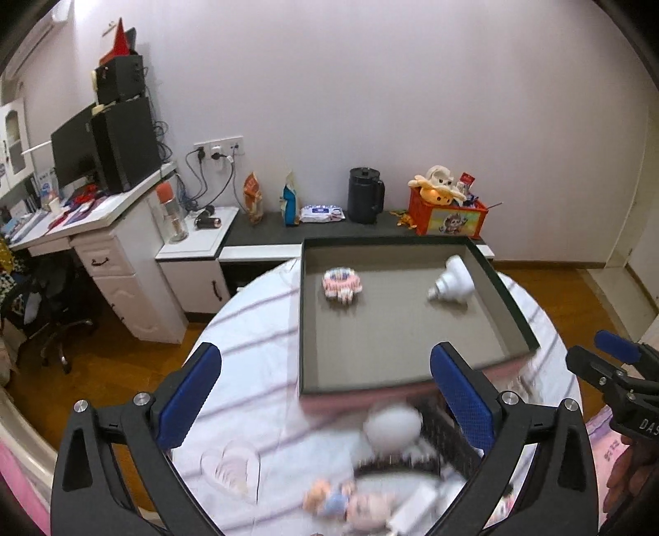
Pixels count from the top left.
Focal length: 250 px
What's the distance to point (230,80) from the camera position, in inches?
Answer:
31.7
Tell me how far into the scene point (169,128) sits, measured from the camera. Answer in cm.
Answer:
91.5
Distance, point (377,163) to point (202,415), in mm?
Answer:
1141
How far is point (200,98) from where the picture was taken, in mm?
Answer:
842
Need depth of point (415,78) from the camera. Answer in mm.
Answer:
810
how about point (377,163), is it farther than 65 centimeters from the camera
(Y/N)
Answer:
Y
